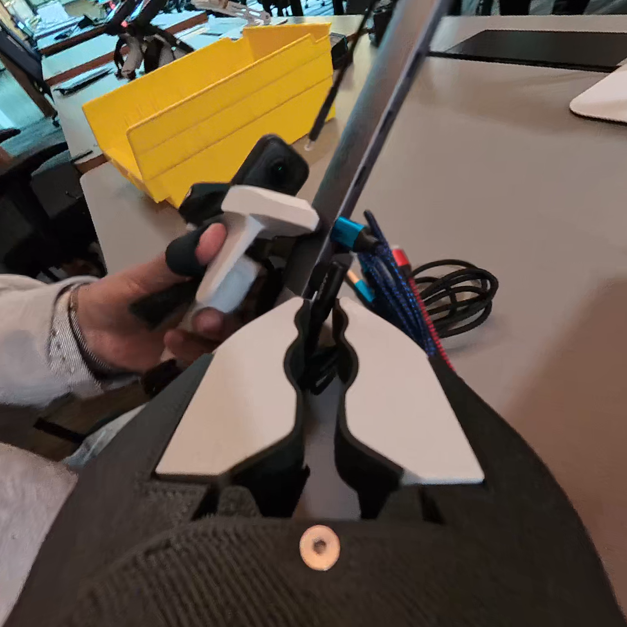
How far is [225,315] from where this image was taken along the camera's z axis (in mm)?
178

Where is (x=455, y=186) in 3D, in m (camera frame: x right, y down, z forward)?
(0.136, -0.121, 0.313)

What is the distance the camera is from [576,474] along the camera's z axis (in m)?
0.150

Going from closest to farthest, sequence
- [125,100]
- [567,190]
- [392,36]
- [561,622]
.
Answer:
1. [561,622]
2. [392,36]
3. [567,190]
4. [125,100]

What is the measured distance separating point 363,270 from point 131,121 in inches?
20.54

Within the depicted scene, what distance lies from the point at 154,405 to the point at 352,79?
0.655m

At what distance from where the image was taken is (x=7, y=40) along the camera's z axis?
1747 millimetres

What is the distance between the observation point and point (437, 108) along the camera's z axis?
1.385 feet

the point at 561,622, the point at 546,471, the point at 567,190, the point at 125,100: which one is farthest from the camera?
the point at 125,100

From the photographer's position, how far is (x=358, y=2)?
2.342 meters

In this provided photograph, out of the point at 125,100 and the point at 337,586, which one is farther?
the point at 125,100

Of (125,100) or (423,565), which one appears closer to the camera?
(423,565)

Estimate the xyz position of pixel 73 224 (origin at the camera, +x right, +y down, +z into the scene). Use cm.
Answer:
(-68.4, -25.4, 96.5)

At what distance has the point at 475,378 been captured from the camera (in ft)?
0.628

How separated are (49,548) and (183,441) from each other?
0.082 feet

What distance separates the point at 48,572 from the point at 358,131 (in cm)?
15.3

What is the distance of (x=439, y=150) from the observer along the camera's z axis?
14.13 inches

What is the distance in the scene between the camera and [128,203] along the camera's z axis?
18.62 inches

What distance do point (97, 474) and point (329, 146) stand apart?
44.8cm

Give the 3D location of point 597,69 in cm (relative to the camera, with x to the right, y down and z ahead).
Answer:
(33.8, -29.0, 38.9)

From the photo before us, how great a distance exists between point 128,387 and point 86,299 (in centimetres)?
114.4

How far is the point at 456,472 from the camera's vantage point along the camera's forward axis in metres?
0.065

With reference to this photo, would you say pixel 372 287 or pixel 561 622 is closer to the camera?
pixel 561 622
